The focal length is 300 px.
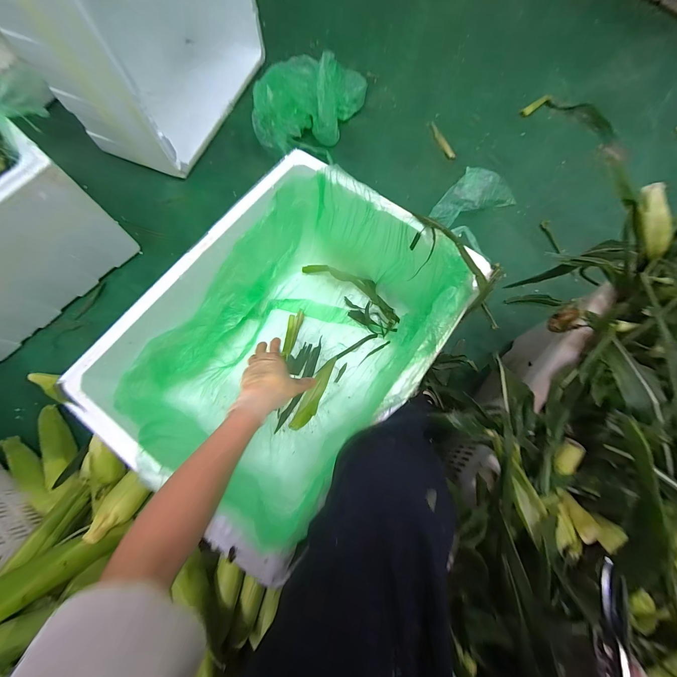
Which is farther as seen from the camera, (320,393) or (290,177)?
(320,393)

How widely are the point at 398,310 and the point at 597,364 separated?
448 mm

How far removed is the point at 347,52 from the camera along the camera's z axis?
3.622ft

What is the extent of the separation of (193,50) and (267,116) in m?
0.46

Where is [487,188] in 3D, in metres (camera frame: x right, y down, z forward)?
(0.440, -0.442, 0.875)

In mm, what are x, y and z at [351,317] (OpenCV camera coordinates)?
(35, -56, 782)

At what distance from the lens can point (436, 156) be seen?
978 mm

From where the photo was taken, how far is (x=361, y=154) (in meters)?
0.98

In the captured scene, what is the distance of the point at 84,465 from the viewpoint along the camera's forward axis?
0.63 m

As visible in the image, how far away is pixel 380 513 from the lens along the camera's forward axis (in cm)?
27.4

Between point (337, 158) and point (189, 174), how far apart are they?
1.531 feet

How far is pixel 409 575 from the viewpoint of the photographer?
10.36 inches

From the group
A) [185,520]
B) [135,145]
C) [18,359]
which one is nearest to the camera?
[185,520]

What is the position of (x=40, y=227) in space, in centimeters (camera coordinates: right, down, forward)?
(-64.2, -23.9, 64.0)

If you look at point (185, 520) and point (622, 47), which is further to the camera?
point (622, 47)

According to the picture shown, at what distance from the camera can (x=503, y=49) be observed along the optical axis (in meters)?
1.12

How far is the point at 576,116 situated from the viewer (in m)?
1.03

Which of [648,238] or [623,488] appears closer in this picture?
[623,488]

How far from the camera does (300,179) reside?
0.60 meters

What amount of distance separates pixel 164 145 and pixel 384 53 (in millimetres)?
891

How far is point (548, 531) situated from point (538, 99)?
1342mm

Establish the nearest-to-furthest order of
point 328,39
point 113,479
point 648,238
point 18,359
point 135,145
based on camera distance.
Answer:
1. point 648,238
2. point 113,479
3. point 18,359
4. point 135,145
5. point 328,39

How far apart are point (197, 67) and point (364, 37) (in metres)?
0.63
